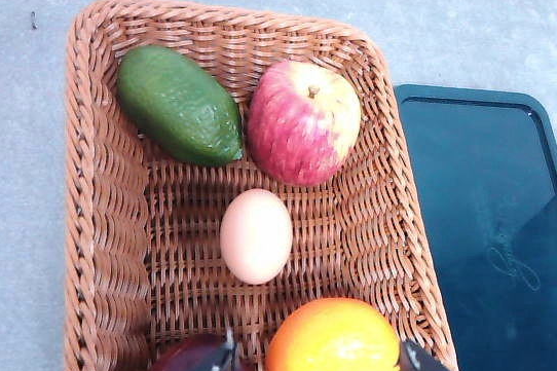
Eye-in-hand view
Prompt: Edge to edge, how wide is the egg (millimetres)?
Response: 42 mm

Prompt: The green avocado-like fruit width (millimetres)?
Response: 53 mm

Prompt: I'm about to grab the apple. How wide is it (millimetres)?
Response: 69 mm

